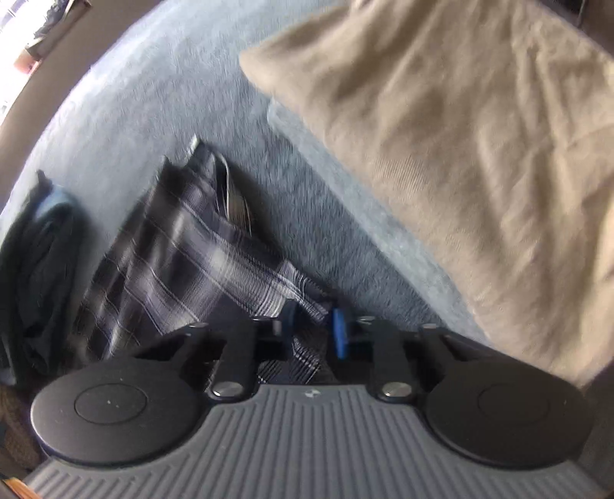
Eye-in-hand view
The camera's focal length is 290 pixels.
Is the point at (347,348) at less than 19 cm from the camera? (yes/no)
Yes

What's the depth of the point at (470,372) in this frame? Answer in a sentence.
The point at (470,372) lies at roughly 6.0 cm from the camera.

Checking: how far is the point at (412,432) from my camera right now? Answer in a sentence.
The z-distance from the camera to the point at (412,432) is 4.6 cm.

Not the pixel distance, the real one: how far is the point at (301,33) from the point at (470,372)? Answer in a sentence.
In the real scene, the point at (301,33) and the point at (470,372) are separated by 21.1 cm, point to point.

Say the depth of the point at (214,441). Tell me briefly.
The depth of the point at (214,441) is 4.3 cm.

